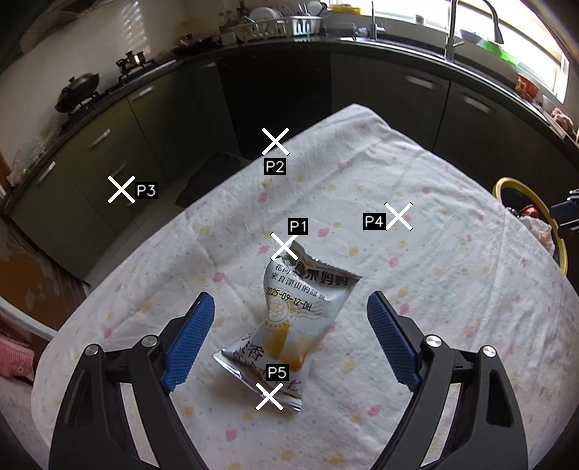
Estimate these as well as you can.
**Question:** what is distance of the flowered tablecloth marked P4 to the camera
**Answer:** 175 mm.

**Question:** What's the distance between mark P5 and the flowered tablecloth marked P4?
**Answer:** 168 mm.

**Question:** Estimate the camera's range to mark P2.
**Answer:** 1040 mm.

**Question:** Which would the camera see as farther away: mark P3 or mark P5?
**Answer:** Mark P3.

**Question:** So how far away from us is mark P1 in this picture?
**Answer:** 169 mm.

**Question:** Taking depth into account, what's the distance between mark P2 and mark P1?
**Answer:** 1002 mm.

